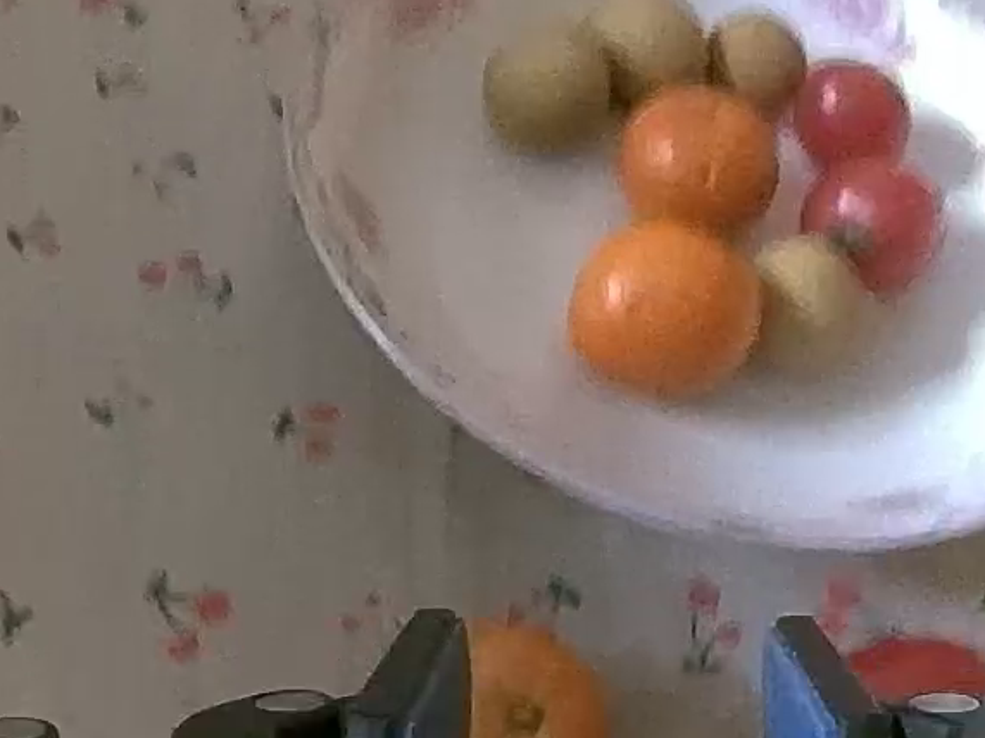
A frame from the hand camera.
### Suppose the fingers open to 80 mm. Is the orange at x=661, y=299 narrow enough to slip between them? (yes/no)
Yes

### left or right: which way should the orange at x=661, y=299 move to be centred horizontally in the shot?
left

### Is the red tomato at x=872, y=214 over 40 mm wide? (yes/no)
No

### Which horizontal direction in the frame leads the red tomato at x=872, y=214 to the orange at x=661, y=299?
left

